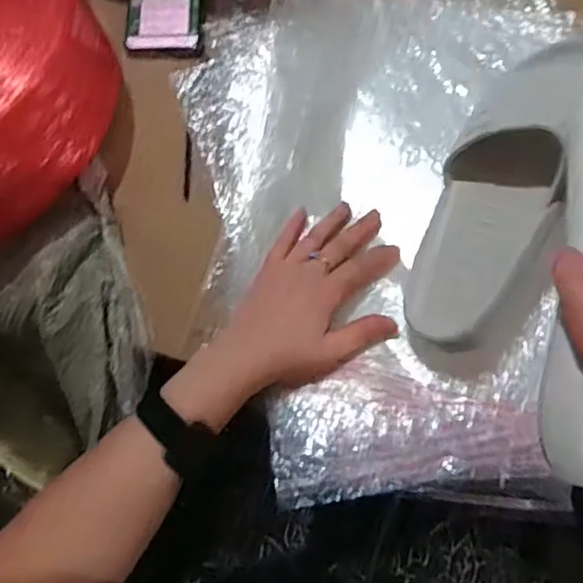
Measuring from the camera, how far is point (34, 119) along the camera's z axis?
44.6cm

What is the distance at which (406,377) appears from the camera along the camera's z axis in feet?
1.519

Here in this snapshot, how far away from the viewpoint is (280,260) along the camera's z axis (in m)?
0.488

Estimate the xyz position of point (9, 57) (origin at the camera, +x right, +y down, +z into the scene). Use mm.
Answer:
(-211, -178, 433)

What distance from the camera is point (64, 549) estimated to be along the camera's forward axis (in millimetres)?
386

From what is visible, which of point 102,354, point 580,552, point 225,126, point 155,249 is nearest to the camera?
point 102,354

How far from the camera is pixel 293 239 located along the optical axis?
499 mm

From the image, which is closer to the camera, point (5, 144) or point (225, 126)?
point (5, 144)

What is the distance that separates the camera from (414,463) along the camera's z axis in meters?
0.454

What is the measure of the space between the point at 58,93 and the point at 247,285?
21.4 cm

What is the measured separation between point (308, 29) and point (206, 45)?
103 mm

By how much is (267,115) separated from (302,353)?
22.0 centimetres

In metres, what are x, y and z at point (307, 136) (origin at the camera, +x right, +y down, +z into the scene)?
(0.016, -0.145, 0.525)

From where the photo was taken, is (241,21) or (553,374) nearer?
(553,374)

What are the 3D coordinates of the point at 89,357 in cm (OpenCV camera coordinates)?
(-16.1, 4.9, 48.6)

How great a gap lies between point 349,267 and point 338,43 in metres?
0.227

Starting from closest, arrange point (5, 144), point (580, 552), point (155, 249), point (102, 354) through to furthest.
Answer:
point (5, 144)
point (102, 354)
point (580, 552)
point (155, 249)

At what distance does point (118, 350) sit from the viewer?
18.97 inches

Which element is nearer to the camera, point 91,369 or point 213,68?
point 91,369

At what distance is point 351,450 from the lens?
1.492 feet

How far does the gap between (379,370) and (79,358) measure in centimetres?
24.2

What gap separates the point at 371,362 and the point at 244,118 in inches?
9.71

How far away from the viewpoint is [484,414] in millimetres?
454
